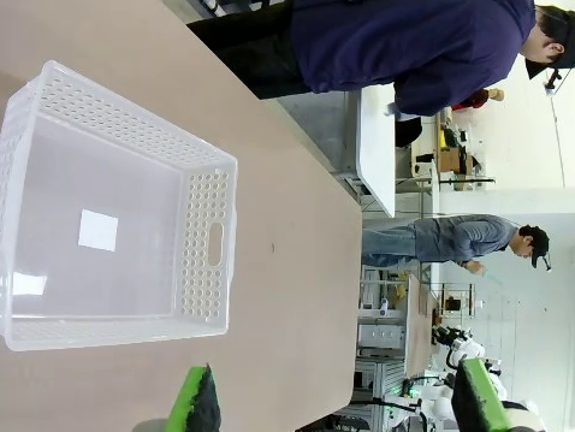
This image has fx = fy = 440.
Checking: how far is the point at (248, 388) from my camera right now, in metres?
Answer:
About 0.812 m
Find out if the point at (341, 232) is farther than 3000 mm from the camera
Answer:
No
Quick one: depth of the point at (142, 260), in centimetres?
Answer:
About 54.5 cm
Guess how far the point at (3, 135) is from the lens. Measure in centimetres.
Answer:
About 33.5 cm
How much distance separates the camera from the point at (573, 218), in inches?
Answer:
About 149.8 in
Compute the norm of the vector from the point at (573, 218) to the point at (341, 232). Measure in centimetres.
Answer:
About 354.0 cm
